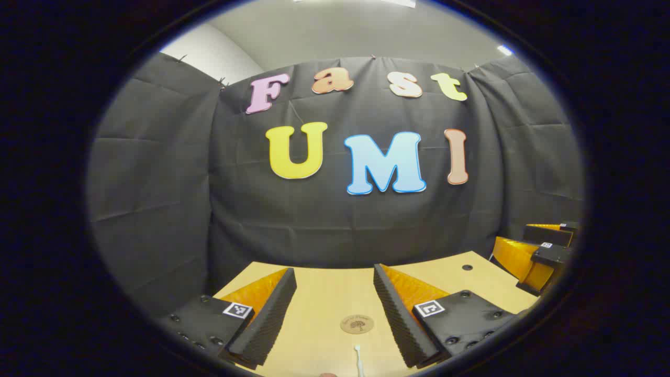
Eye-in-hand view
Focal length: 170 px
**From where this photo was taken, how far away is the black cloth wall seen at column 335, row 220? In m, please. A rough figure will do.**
The camera is 0.69 meters from the black cloth wall seen at column 335, row 220.

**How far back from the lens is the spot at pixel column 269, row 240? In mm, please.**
The spot at pixel column 269, row 240 sits about 709 millimeters away.

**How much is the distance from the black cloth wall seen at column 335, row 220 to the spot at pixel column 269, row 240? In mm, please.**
Around 327 millimeters, point to point.

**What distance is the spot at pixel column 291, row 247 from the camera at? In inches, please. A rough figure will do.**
Its depth is about 28 inches.

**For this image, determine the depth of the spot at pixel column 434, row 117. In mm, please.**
It's 605 millimeters away.

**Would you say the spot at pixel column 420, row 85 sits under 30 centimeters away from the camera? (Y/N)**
N

